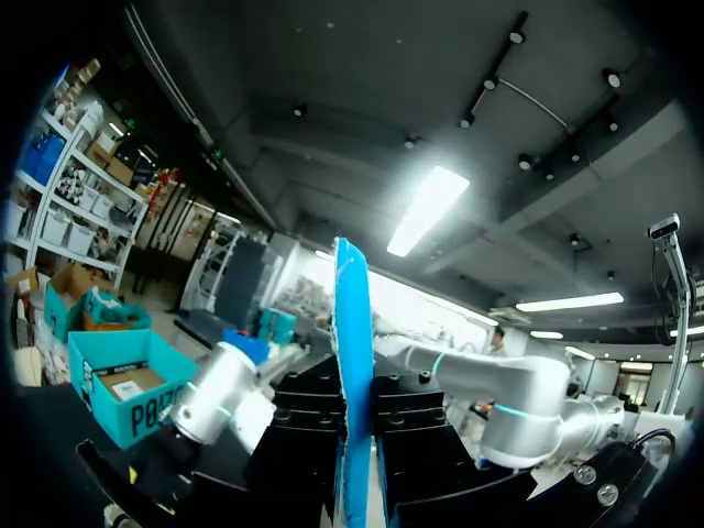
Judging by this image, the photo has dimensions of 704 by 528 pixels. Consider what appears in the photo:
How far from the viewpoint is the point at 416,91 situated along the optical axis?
4.727 ft

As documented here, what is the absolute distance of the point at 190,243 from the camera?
11.726 ft

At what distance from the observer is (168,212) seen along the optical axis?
119.25 inches

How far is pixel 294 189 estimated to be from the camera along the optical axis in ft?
12.45

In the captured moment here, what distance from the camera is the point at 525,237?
2229 mm

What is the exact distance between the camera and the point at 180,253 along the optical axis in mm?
3415

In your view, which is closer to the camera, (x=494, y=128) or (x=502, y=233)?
(x=494, y=128)

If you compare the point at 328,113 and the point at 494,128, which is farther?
the point at 328,113

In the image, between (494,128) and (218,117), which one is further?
(218,117)

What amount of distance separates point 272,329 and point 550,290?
165.40 inches

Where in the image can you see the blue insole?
[353,330]

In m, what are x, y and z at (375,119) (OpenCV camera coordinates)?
(0.161, -1.464, 1.911)

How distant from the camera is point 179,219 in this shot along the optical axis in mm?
3269

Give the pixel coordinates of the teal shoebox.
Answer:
(138, 416)

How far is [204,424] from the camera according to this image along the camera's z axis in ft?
0.83

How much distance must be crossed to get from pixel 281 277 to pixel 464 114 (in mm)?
4356

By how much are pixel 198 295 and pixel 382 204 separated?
10.420 ft

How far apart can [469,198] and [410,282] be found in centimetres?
239.6

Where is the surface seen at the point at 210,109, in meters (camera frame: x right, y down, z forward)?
(-1.627, -1.765, 1.692)
